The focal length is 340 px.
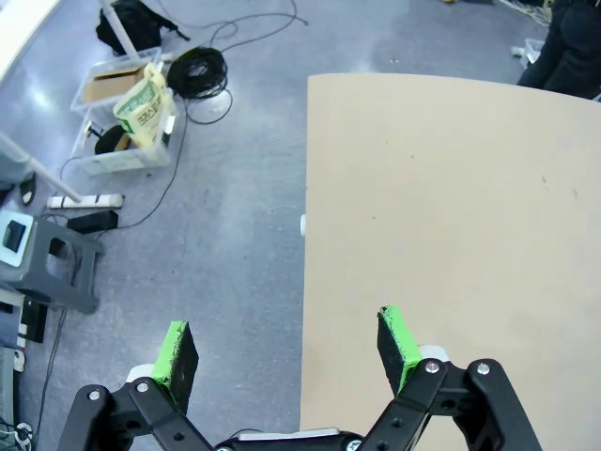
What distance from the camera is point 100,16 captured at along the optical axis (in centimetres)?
159.6

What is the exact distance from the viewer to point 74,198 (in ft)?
4.987

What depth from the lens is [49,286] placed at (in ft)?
3.680

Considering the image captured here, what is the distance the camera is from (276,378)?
120.0 cm

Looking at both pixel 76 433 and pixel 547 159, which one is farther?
pixel 547 159

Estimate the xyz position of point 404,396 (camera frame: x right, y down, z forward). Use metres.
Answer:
(0.029, 0.045, 0.083)

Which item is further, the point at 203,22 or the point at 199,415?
the point at 203,22

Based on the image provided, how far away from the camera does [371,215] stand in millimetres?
382

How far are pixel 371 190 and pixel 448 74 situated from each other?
1.644 meters

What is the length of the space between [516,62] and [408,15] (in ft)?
2.506

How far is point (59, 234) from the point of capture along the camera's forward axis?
3.950 feet

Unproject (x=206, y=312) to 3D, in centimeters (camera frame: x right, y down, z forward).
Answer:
(-37.9, 33.2, 131.5)

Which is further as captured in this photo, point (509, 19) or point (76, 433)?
point (509, 19)

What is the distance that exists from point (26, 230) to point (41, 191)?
852mm

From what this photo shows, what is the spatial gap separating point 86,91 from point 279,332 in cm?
183.5

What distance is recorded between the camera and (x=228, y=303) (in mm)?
1320

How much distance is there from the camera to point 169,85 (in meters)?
1.776

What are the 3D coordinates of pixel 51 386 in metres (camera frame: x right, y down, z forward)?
(-1.265, 0.795, 1.266)

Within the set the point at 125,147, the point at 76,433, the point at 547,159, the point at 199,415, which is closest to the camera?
the point at 76,433

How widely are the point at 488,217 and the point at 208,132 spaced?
4.961 feet

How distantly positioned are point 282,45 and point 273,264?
4.285 feet

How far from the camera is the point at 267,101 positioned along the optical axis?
1.653 metres

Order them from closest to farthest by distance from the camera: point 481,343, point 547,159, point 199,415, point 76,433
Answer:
point 76,433 → point 481,343 → point 547,159 → point 199,415
